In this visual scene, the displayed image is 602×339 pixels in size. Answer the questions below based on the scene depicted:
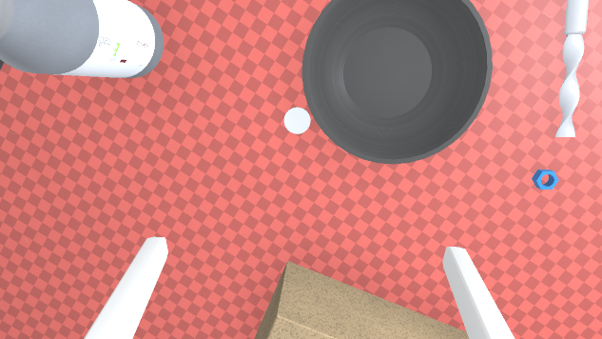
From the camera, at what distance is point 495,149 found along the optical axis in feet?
0.916

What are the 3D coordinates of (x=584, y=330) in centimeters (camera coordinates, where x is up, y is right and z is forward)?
(-12.1, 21.3, 30.3)

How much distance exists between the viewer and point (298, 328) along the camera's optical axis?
230mm

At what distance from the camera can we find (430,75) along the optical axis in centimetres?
26.8

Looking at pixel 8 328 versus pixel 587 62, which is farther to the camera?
pixel 8 328

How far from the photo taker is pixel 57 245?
0.310 metres

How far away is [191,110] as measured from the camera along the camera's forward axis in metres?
0.284

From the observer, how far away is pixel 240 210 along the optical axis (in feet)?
0.975

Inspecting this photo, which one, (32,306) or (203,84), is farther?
(32,306)

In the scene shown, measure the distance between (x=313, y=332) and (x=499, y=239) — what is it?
6.14 inches

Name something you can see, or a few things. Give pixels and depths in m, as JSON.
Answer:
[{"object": "bowl", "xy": [397, 74], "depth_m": 0.269}, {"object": "coin", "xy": [297, 120], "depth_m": 0.280}, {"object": "nut", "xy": [550, 182], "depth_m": 0.279}, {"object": "bottle", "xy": [78, 36], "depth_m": 0.182}]

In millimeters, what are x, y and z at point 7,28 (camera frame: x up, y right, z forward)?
(54, -113, 154)

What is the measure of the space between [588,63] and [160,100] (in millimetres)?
290

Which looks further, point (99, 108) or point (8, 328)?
point (8, 328)

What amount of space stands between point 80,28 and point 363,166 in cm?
18.8

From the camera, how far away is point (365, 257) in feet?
0.983

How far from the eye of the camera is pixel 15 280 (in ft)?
1.042

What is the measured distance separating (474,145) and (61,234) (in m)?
0.312
